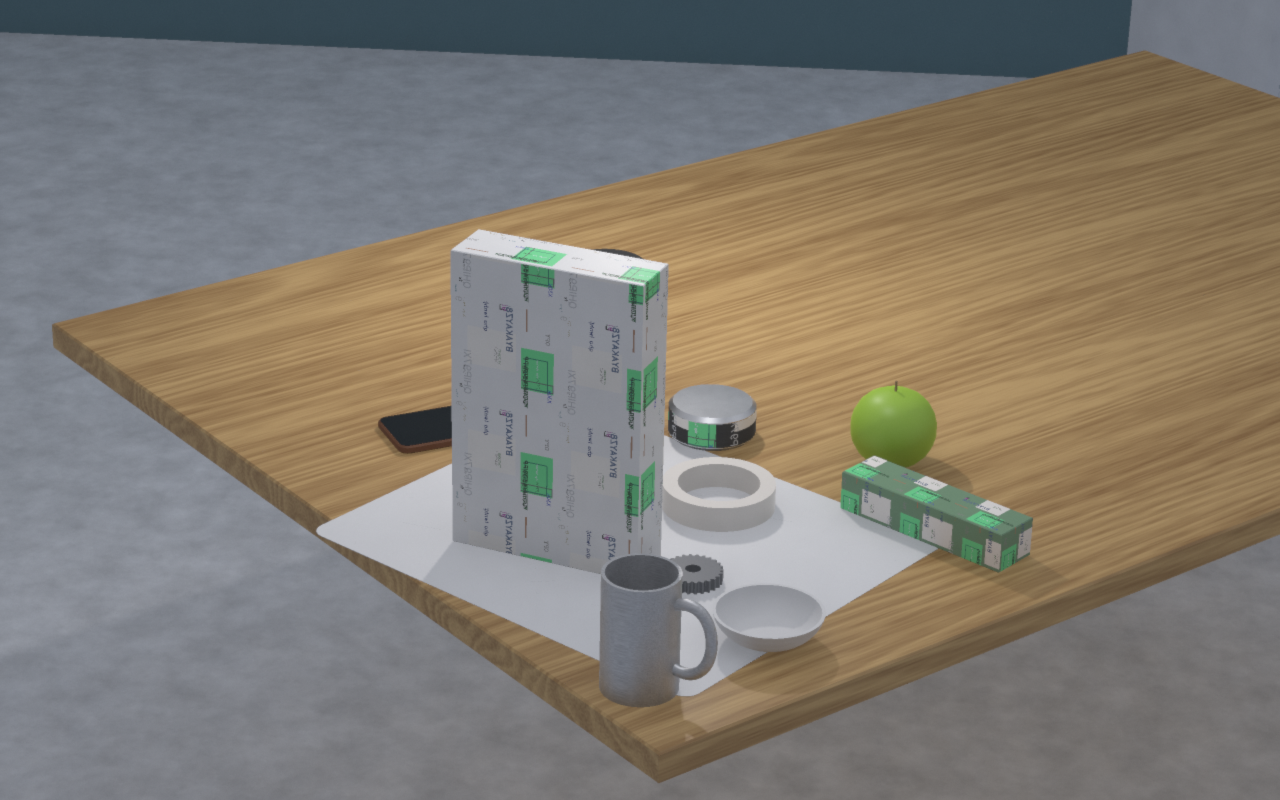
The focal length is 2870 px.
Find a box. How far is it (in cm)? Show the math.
Location: (557, 400)
Endpoints: (551, 562), (559, 244)
Apparent size = √((559 - 551)² + (562 - 244)²) = 318 px
Physical size ≈ 28.7 cm
Distance from the camera = focal length × physical size / apparent size = 2870 × 28.7 / 318 = 259.0 cm
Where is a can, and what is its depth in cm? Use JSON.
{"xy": [712, 417], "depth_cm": 273.2}
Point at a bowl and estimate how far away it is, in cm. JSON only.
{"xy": [768, 616], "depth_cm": 244.4}
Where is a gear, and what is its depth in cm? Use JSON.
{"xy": [699, 573], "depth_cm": 249.9}
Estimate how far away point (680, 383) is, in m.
2.886
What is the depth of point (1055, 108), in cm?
367.6
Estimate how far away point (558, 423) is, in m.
2.473
